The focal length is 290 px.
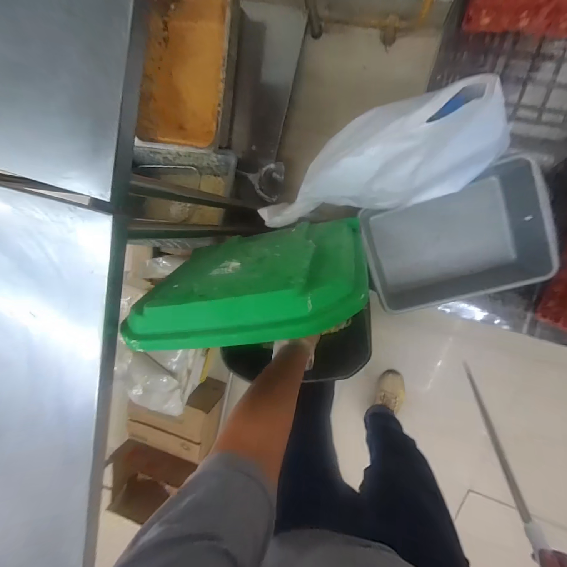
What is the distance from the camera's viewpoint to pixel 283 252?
0.49 metres

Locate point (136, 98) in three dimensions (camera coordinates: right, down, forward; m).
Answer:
(-0.190, -0.239, 0.377)

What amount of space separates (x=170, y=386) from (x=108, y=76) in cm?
88.0

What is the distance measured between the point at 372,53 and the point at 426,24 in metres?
0.18

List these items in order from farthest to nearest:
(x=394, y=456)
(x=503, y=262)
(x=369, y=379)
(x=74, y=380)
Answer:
1. (x=369, y=379)
2. (x=503, y=262)
3. (x=394, y=456)
4. (x=74, y=380)

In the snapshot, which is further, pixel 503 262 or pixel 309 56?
pixel 309 56

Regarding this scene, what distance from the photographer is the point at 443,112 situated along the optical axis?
1.507 ft

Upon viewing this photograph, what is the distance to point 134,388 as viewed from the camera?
1001 millimetres

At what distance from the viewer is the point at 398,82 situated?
3.504ft

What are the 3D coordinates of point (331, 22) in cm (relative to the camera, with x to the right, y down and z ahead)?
(16.6, -91.1, 102.1)

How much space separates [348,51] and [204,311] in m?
1.16

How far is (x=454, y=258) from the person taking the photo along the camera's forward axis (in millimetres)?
1009

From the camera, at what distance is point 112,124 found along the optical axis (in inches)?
14.61

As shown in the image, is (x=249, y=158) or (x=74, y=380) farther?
(x=249, y=158)

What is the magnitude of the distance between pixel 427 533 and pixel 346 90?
137.7cm

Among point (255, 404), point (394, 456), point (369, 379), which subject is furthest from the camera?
point (369, 379)

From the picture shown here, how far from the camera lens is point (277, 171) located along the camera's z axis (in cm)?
100.7

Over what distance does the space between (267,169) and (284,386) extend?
810 mm

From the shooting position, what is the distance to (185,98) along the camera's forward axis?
1.04 m

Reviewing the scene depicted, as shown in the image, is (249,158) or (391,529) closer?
(391,529)

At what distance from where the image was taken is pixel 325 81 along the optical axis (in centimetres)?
112.7

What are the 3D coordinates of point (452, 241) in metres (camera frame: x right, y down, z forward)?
(0.573, -0.143, 0.991)

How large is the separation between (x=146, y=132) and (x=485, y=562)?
1994mm
